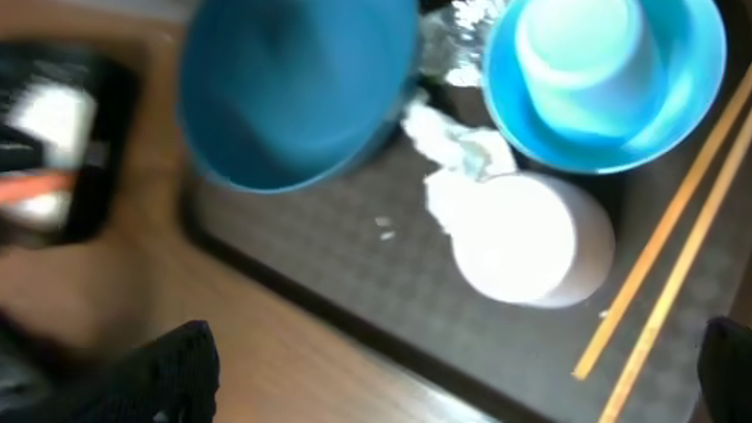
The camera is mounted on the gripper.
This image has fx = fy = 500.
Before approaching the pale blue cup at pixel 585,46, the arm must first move 5.9 cm right and 3.5 cm up.
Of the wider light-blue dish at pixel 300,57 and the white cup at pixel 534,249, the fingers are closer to the white cup.
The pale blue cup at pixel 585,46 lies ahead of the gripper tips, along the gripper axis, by 14.7 cm.
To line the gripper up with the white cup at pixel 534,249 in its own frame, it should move 3.7 cm right and 4.5 cm down.
